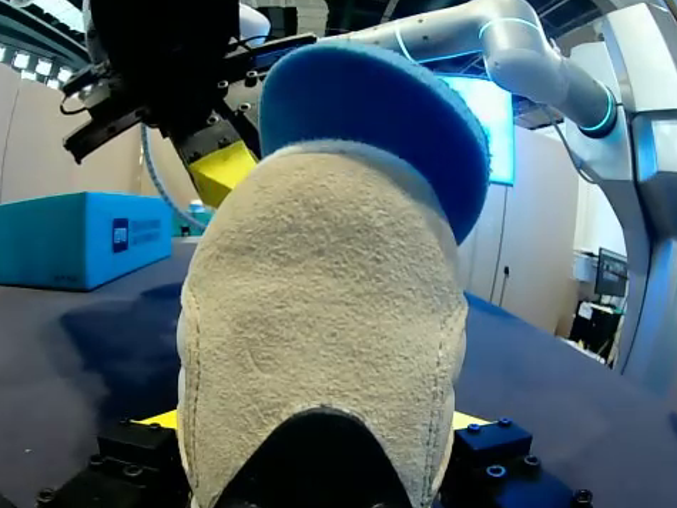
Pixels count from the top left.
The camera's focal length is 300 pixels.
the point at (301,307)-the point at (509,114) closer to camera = The point at (301,307).
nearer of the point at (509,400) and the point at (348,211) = The point at (348,211).
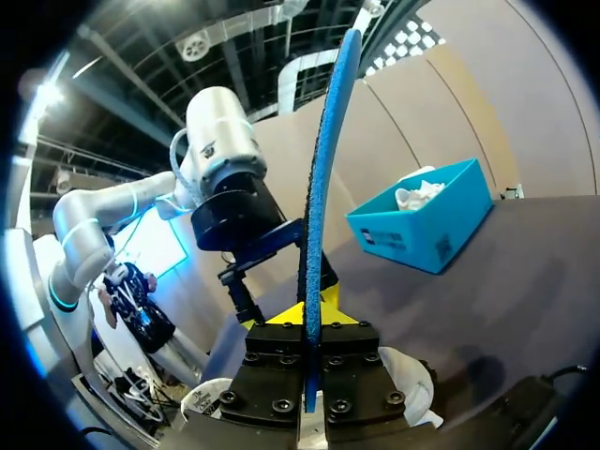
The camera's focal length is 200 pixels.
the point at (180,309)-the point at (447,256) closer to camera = The point at (447,256).
